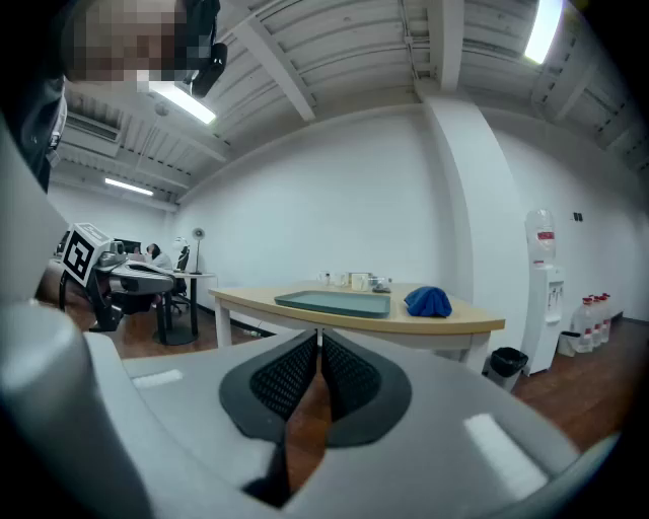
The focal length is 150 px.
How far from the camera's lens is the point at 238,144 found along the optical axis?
2322mm

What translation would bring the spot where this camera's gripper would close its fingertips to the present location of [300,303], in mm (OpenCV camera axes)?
(-50, 75, 279)

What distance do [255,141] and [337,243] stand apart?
2.290 meters

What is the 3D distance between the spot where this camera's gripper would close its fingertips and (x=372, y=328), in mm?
249

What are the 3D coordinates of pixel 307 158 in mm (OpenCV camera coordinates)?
(-179, -1167, 1673)

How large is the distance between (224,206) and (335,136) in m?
2.099

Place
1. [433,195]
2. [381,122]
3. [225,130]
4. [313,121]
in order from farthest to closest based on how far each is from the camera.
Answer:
1. [225,130]
2. [313,121]
3. [381,122]
4. [433,195]

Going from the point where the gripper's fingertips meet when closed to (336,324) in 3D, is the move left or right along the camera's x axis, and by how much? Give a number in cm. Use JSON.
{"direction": "right", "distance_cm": 3.8}

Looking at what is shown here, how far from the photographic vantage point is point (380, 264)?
1.237 m

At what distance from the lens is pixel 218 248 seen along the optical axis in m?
2.306

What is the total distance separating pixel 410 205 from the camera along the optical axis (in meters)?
1.174

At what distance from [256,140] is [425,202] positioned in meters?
2.648

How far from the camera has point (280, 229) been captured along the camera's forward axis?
1.748 m

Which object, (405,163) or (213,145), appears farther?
(213,145)

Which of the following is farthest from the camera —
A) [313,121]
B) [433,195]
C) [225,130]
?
[225,130]

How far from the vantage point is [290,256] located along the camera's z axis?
164.8 cm

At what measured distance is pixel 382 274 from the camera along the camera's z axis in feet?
4.004

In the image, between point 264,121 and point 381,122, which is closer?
point 381,122

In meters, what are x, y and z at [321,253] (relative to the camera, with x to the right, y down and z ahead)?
(-0.005, -0.006, 1.484)

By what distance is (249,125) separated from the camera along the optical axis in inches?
75.19

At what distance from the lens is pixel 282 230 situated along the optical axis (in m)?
1.734

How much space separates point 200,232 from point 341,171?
5.544ft

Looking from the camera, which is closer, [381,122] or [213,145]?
[381,122]

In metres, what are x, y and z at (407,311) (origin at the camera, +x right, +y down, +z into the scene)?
(0.221, 0.150, 0.356)

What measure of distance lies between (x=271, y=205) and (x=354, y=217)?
1.099 metres

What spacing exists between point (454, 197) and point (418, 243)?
49.5 cm

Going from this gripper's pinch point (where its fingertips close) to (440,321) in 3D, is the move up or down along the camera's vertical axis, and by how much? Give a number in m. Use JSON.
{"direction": "down", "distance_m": 0.087}
